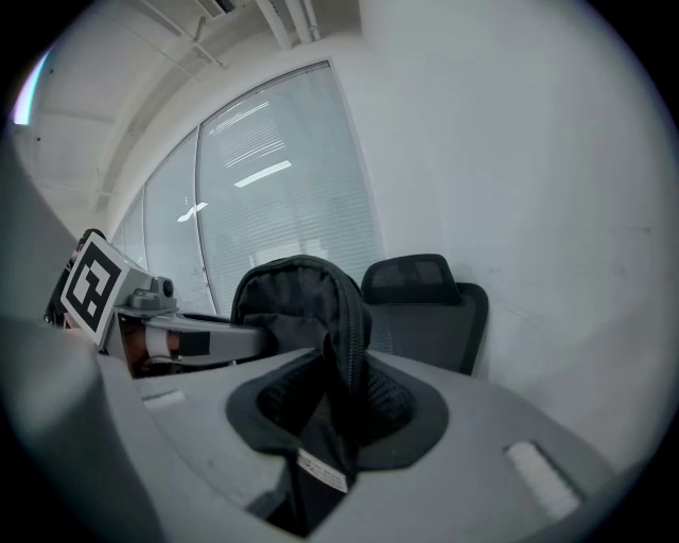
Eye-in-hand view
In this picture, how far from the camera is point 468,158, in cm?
37.1 cm

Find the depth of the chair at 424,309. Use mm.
529 mm

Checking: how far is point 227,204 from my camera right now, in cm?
80.0 cm

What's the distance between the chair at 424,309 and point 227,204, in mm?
1144 mm

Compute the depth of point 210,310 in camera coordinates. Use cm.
93.6 cm

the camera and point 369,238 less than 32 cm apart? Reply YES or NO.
NO

